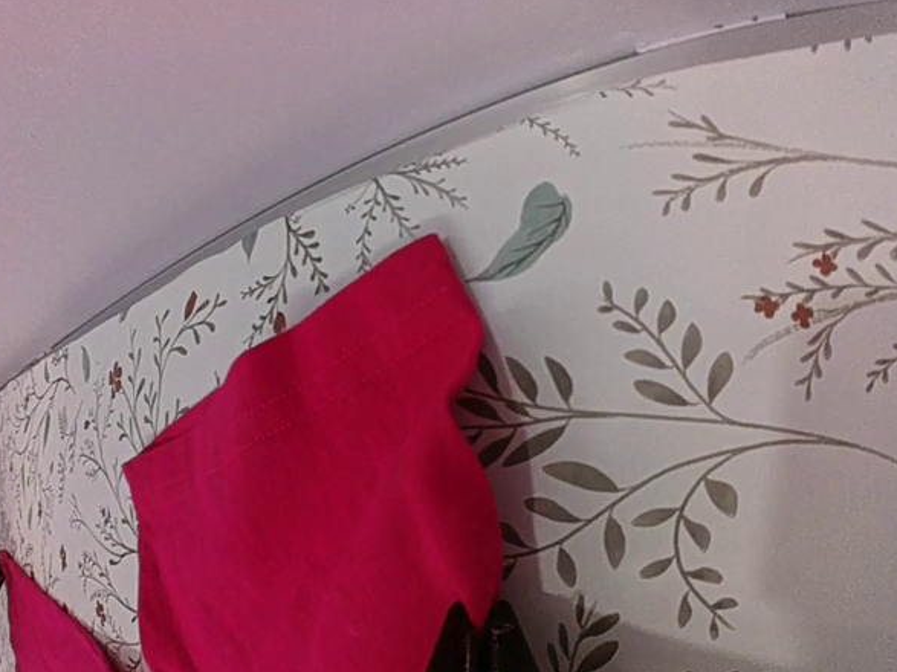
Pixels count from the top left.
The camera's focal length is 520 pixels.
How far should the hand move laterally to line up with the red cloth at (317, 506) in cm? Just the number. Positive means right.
-4.1

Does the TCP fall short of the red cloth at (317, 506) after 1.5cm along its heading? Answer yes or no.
yes

